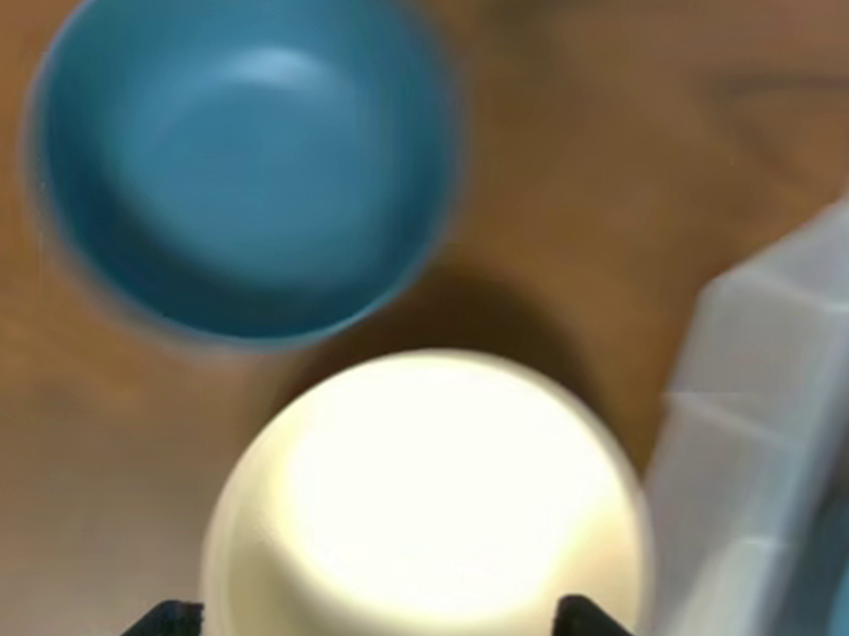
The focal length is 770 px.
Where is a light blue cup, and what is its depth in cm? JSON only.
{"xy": [244, 114], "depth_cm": 36.4}
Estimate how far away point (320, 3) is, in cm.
32.6
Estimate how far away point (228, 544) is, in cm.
30.5
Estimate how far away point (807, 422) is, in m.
0.235
